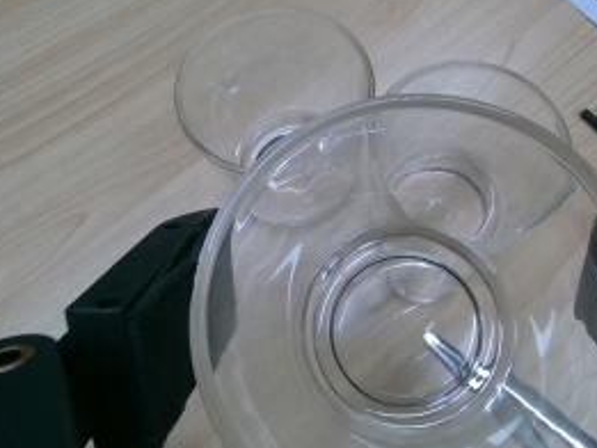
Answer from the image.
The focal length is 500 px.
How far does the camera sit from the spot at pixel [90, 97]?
29.0 centimetres.
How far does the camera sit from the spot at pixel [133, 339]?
7.0 centimetres.
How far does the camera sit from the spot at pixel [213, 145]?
18.7 centimetres.
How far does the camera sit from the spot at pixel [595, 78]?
26.3 centimetres.
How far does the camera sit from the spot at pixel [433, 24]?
28.4 centimetres.
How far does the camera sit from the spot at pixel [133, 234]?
26.3 centimetres.
